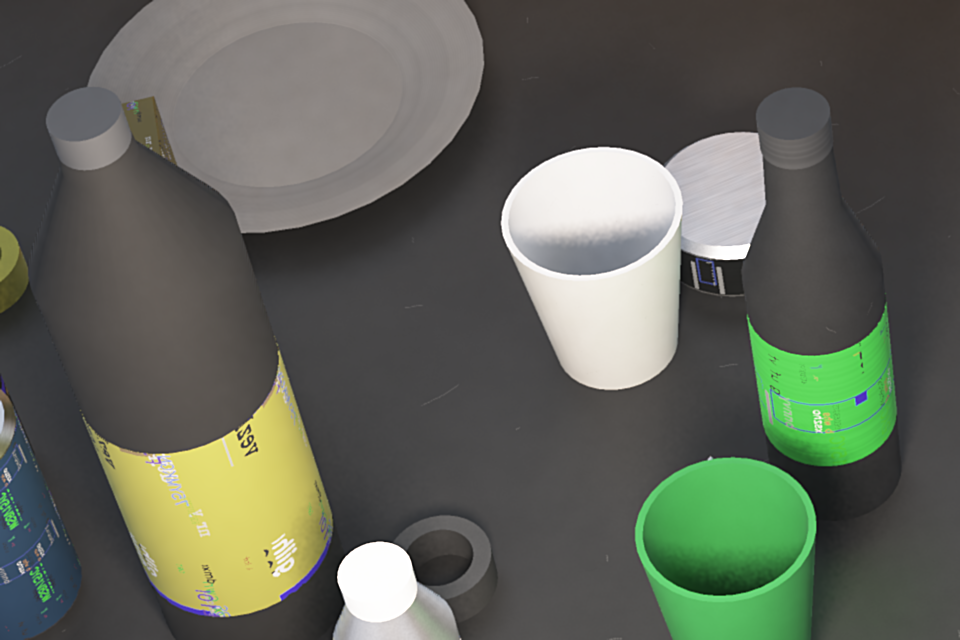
<question>Check if the bottle at pixel (819, 320) is closer to camera than the plate at pixel (300, 95). (yes/no)</question>
<answer>Yes</answer>
<question>Report the depth value at the cup at pixel (594, 236).</question>
<answer>About 147 cm</answer>
<question>i need the depth for the spot at (677, 404)</question>
<answer>About 144 cm</answer>
<question>Distance from the bottle at pixel (819, 320) to the spot at (148, 79)?</question>
<answer>About 50 cm</answer>
